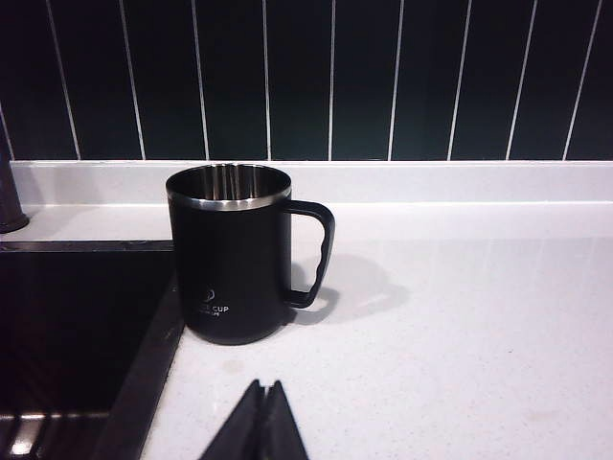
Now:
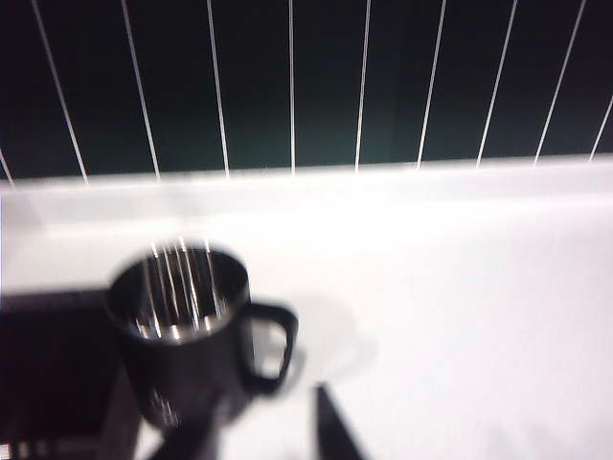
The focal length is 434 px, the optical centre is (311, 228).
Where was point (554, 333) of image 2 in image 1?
[587, 294]
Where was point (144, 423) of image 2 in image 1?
[182, 328]
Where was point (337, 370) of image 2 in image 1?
[368, 306]
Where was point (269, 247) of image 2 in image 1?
[304, 226]
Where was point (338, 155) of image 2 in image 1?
[371, 149]
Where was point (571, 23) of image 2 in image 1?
[586, 33]
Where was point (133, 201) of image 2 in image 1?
hidden
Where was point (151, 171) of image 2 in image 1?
[202, 155]
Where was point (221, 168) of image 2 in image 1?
[264, 155]
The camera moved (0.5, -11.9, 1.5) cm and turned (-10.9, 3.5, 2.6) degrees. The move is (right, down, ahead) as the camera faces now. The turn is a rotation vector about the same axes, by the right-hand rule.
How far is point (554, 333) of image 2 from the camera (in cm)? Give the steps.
In image 1: (587, 294)
Lens distortion: small
With the camera's turn undone = (587, 294) rotated by (10.9, -3.5, -2.6) degrees = (550, 199)
Parallax in y = 199 - 333 = -134 px
Pixels from centre = 199 - 228 = -29 px
Depth = (focal length * move down - pixels from centre * move ahead) / parallax = (434 * (-11.9) - (-29) * 1.5) / (-134) = (-5164.6 - (-43.5)) / (-134) = -5121.1 / (-134) = 38.2 cm
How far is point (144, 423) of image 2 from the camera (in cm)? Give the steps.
In image 1: (182, 328)
Lens distortion: small
With the camera's turn undone = (182, 328) rotated by (10.9, -3.5, -2.6) degrees = (159, 251)
Parallax in y = 251 - 423 = -172 px
Pixels from centre = 251 - 228 = 23 px
Depth = (focal length * move down - pixels from centre * move ahead) / parallax = (434 * (-11.9) - 23 * 1.5) / (-172) = (-5164.6 - 34.5) / (-172) = -5199.1 / (-172) = 30.2 cm
